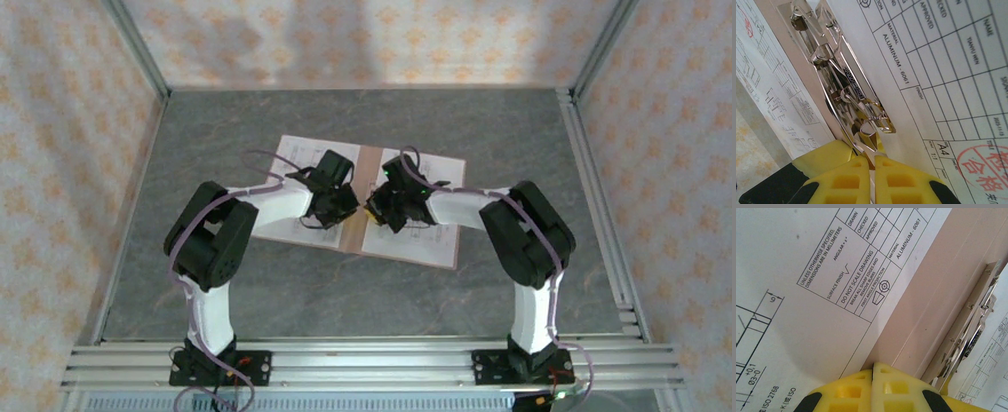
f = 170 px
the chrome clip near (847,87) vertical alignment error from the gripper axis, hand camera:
up: 3.9 centimeters
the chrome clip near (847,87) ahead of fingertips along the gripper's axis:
1.7 centimeters
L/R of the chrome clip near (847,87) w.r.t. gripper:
left
